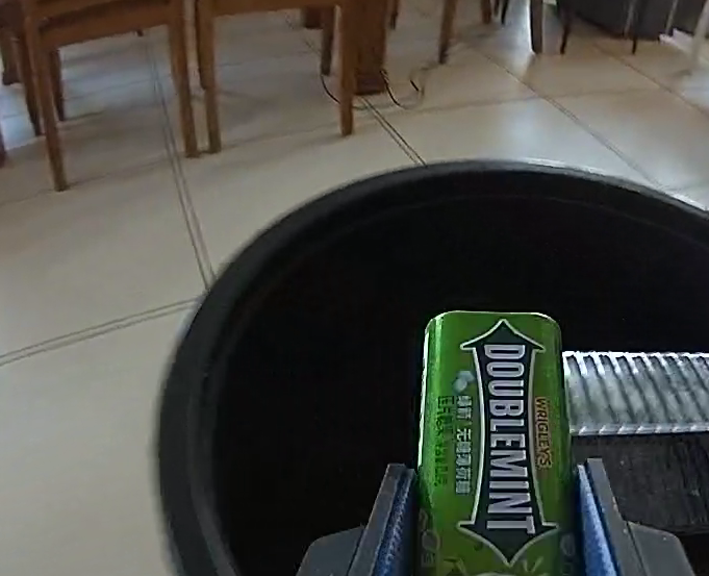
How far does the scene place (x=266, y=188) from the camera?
5.135 feet

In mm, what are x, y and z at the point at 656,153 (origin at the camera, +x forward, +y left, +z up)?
(1829, -926, 436)

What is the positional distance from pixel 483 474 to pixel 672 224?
0.726 ft

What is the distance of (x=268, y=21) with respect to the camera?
2.54 metres

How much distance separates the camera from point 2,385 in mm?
1095

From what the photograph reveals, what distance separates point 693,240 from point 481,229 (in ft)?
0.34

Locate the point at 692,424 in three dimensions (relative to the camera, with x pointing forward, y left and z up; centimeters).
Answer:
(16.0, -9.4, -3.8)

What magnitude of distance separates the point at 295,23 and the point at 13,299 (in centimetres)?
172.0

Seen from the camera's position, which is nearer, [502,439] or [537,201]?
[502,439]

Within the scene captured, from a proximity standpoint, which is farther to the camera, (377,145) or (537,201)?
(377,145)

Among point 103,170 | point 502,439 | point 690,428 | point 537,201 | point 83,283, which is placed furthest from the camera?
point 103,170

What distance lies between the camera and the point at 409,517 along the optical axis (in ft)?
0.35

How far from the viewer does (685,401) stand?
0.17 m

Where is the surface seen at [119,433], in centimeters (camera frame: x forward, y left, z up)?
(102.6, 40.8, -23.5)

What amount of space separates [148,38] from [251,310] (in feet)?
8.30

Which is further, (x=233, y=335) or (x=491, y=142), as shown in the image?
(x=491, y=142)

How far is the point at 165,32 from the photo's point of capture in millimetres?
2420

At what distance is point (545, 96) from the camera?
6.833ft

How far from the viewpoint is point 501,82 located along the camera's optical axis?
2.13 meters

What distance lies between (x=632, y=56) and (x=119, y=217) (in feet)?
7.22

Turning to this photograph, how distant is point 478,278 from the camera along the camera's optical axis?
0.30m

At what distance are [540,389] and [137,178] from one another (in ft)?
5.35

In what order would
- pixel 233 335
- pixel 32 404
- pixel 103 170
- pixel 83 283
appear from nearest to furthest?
pixel 233 335, pixel 32 404, pixel 83 283, pixel 103 170
